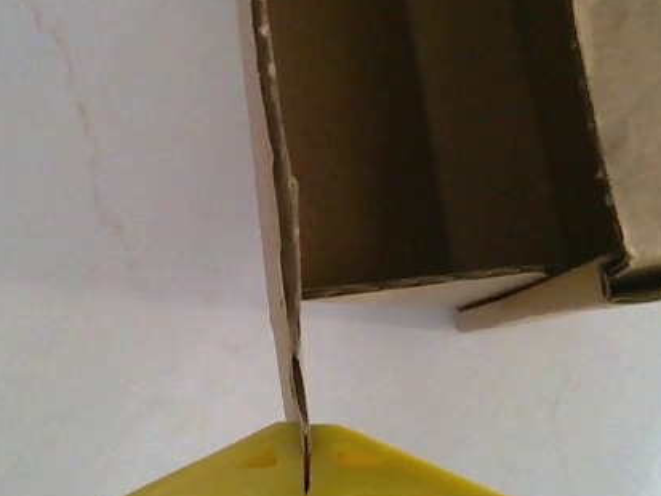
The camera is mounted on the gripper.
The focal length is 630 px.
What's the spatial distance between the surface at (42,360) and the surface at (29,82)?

0.137m.

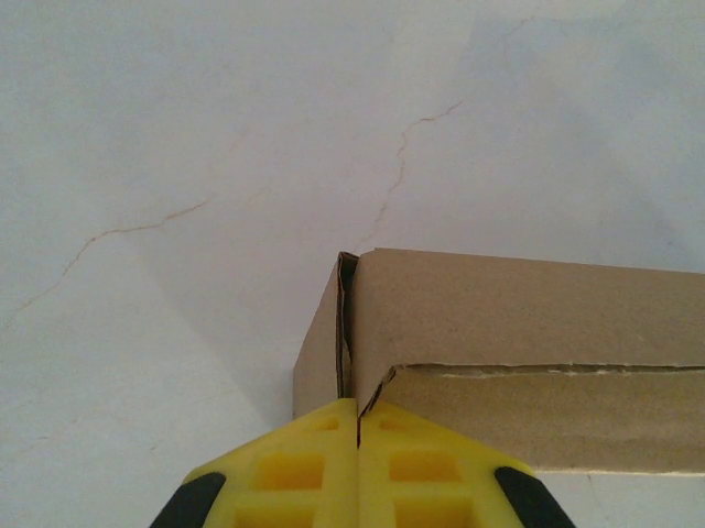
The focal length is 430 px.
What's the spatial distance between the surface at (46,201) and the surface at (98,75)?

0.109m.

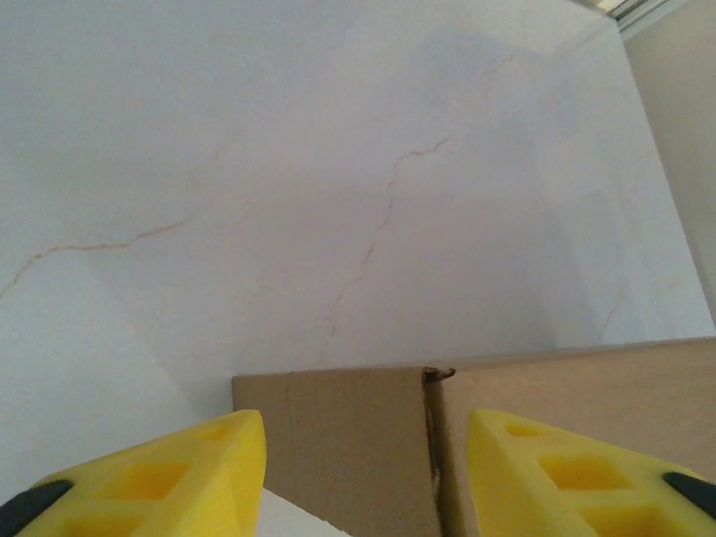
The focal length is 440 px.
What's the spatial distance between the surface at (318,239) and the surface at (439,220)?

0.110m.

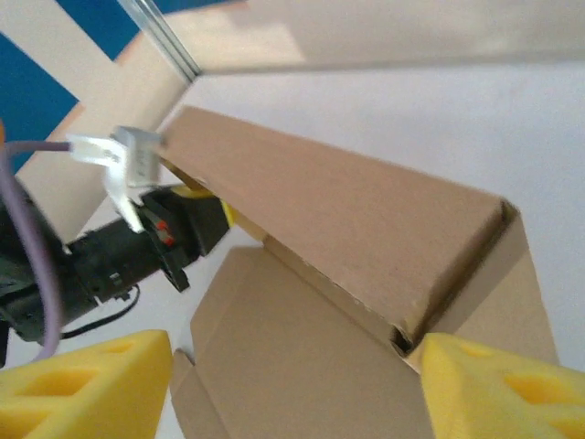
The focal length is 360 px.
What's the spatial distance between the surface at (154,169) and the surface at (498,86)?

0.424m.

